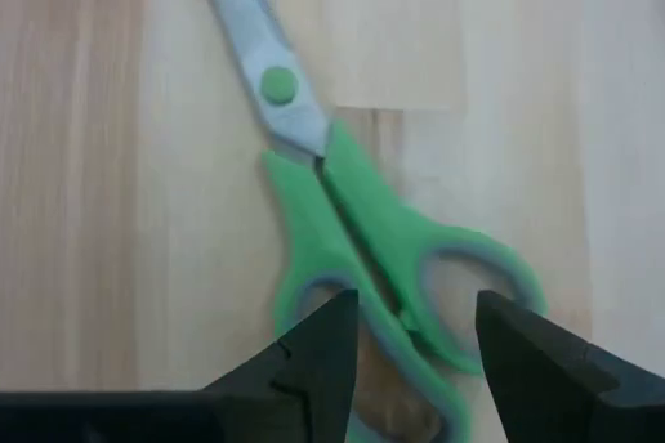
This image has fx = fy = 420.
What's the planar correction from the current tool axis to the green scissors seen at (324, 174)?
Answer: Go 2.6 cm to the left and 3.0 cm up.
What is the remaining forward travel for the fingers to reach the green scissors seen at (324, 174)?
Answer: 2.2 cm more.
